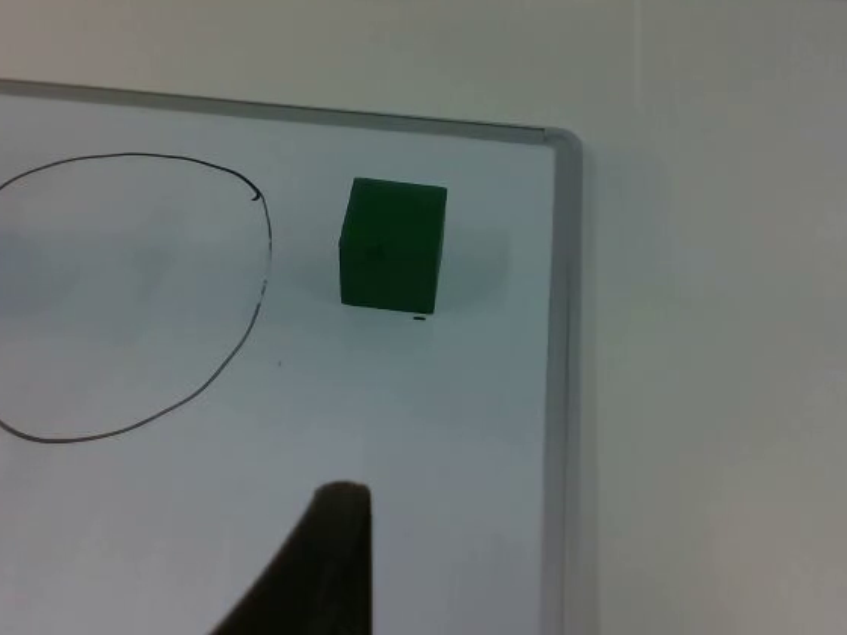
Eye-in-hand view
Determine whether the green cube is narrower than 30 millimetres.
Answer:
nope
